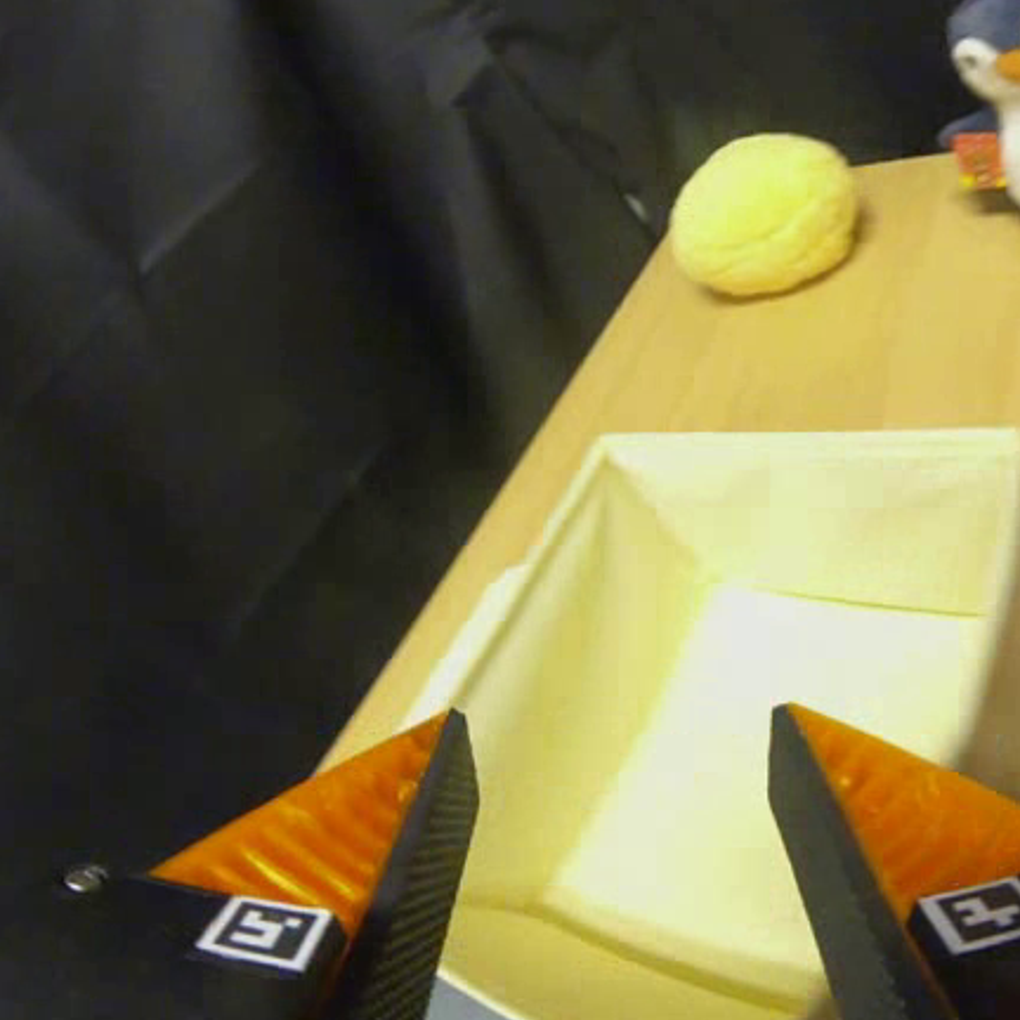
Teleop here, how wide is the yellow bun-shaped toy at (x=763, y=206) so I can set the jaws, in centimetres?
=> 15.2 centimetres
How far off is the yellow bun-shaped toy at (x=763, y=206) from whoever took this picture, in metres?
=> 0.583 metres
